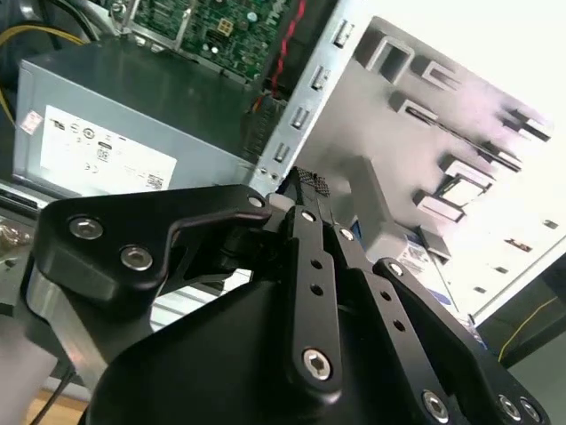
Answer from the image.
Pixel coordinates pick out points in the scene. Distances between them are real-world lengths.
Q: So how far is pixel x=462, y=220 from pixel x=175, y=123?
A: Roughly 33.1 centimeters
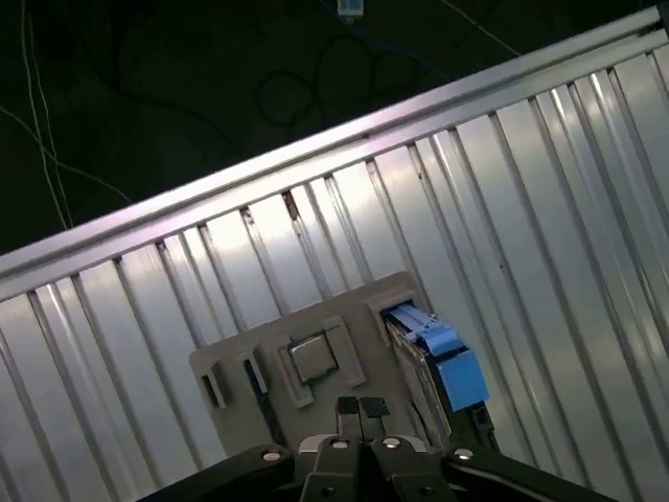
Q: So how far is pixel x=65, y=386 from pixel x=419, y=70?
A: Roughly 118.0 centimeters
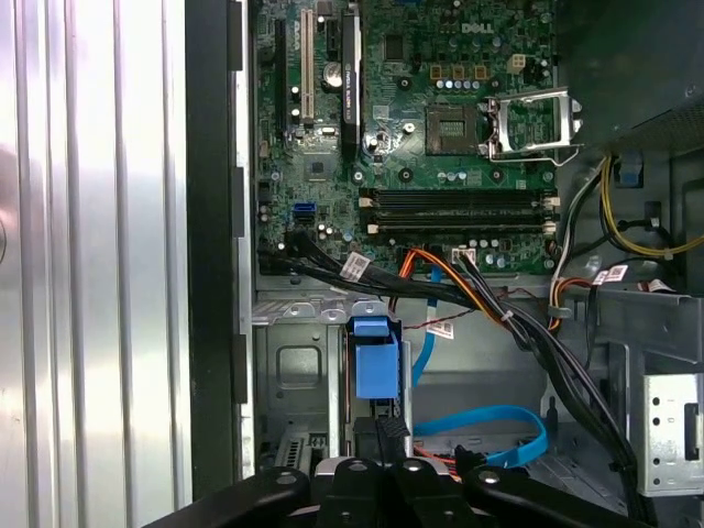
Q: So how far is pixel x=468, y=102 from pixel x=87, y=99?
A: Roughly 31.7 centimeters
